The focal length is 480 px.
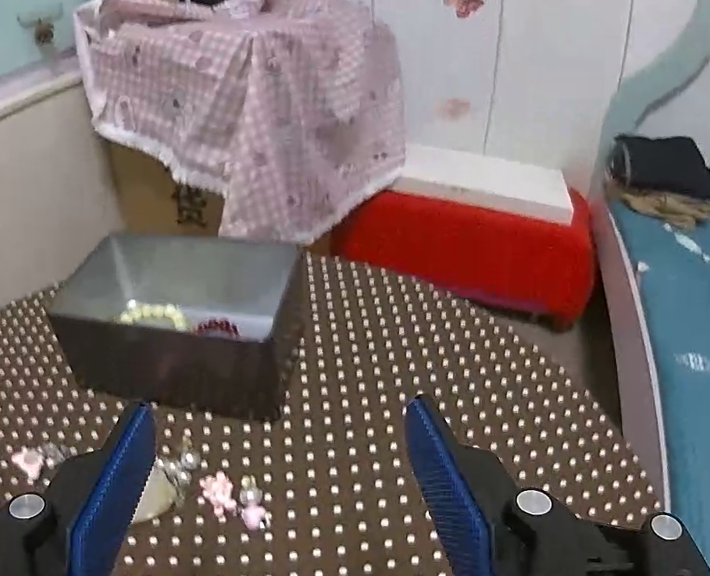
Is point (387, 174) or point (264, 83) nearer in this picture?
point (264, 83)

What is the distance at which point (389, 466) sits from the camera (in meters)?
0.256

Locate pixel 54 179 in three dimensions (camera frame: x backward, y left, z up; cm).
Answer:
(-89.1, 64.8, 24.4)

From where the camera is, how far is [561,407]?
0.292 metres

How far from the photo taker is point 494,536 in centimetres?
7.1

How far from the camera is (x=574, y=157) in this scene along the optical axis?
1426 mm

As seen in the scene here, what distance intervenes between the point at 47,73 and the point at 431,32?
109.6cm

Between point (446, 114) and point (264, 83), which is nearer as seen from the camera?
point (264, 83)

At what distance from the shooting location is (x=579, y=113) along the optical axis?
1341mm

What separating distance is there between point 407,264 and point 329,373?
3.709 ft

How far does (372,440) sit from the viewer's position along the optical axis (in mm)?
270

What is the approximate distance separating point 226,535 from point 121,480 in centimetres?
15.7

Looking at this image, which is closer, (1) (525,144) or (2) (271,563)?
(2) (271,563)

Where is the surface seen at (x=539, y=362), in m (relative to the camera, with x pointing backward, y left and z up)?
(-0.326, -0.133, -0.052)

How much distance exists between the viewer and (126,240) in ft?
1.036

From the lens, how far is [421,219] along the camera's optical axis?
1326mm

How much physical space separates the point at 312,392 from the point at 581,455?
0.176 m

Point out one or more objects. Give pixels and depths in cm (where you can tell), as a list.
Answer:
- red stool (472,243): 132.1 cm
- pale green bead bracelet (153,314)
- dark red bead bracelet (215,328)
- pale jade pendant (159,496): 22.0 cm
